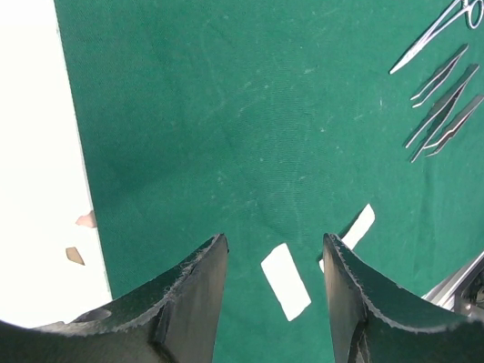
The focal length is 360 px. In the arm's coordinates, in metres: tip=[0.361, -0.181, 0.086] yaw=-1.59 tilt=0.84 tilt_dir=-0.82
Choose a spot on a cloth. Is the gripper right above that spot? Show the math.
Cloth: pixel (244, 112)
Spot straight below the gripper: (199, 192)
Gap right in the image ≈ 0.031 m
Gap up in the image ≈ 0.043 m
Image right, in the arm's axes = (cos(yaw), sin(yaw)) = (cos(-1.59), sin(-1.59)) = (-0.019, -1.000)
Image up, in the arm's axes = (-sin(yaw), cos(yaw)) = (1.000, -0.019)
Move = gap right × image right + gap up × image up = 0.031 × (-0.019, -1.000) + 0.043 × (1.000, -0.019) = (0.042, -0.032) m
Goal = tip + move = (0.361, -0.181) + (0.042, -0.032) = (0.403, -0.213) m
Length of the move = √(0.042² + (-0.032)²) = 0.053 m
Lined up (within 0.02 m)? 0.053 ≥ 0.02, so no
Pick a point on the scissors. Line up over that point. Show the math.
Scissors: pixel (436, 29)
Spot straight below the gripper: (199, 192)
Gap right in the image ≈ 0.235 m
Gap up in the image ≈ 0.104 m
Image right, in the arm's axes = (cos(yaw), sin(yaw)) = (cos(-1.59), sin(-1.59)) = (-0.019, -1.000)
Image up, in the arm's axes = (-sin(yaw), cos(yaw)) = (1.000, -0.019)
Move = gap right × image right + gap up × image up = 0.235 × (-0.019, -1.000) + 0.104 × (1.000, -0.019) = (0.100, -0.237) m
Goal = tip + move = (0.361, -0.181) + (0.100, -0.237) = (0.461, -0.418) m
Length of the move = √(0.100² + (-0.237)²) = 0.257 m
Lined up already (within 0.02 m)? 0.257 ≥ 0.02, so no
